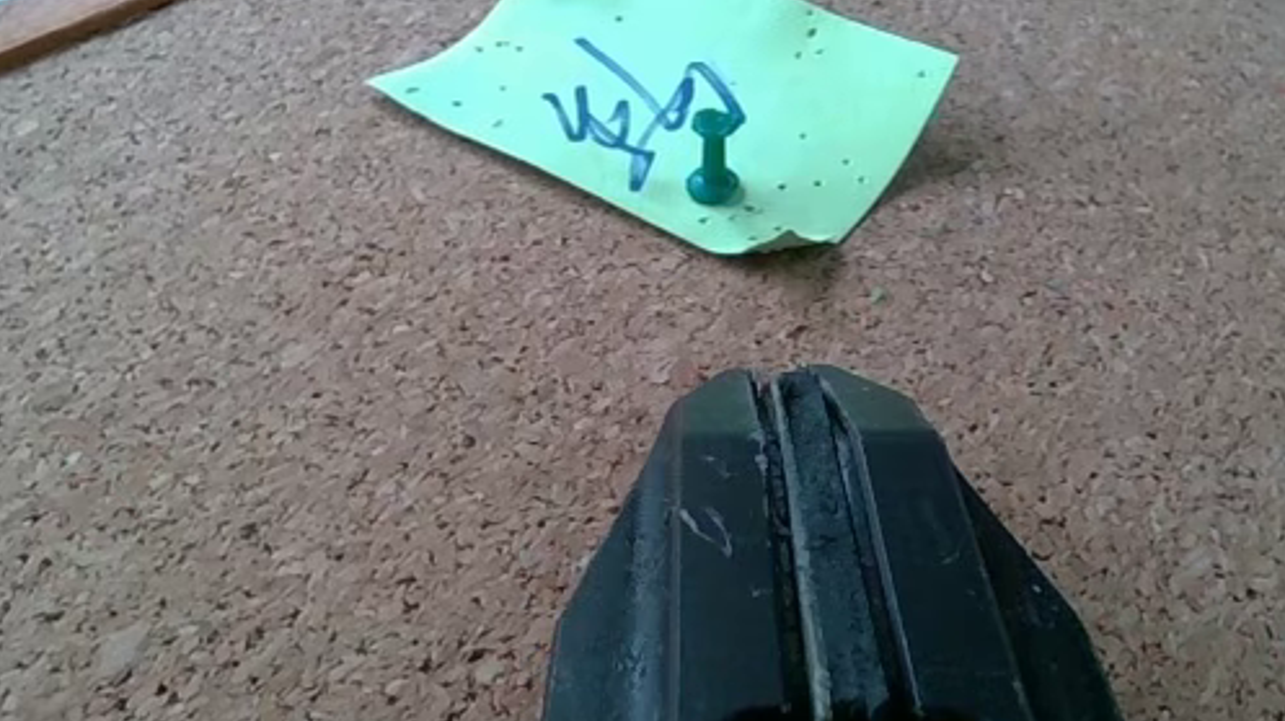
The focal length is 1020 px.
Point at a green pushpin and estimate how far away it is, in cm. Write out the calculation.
Position in the image: (712, 184)
Edges: (711, 205), (718, 110)
Apparent size = sqrt((718 - 711)^2 + (205 - 110)^2) = 95 px
Actual size: about 1.4 cm
Depth = focal length * actual size / apparent size = 1020 * 1.4 / 95 = 15.0 cm
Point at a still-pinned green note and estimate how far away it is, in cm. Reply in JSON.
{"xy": [619, 34], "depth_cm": 17.4}
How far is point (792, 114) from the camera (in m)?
0.160
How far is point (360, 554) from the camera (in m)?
0.104
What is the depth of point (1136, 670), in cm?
9.6
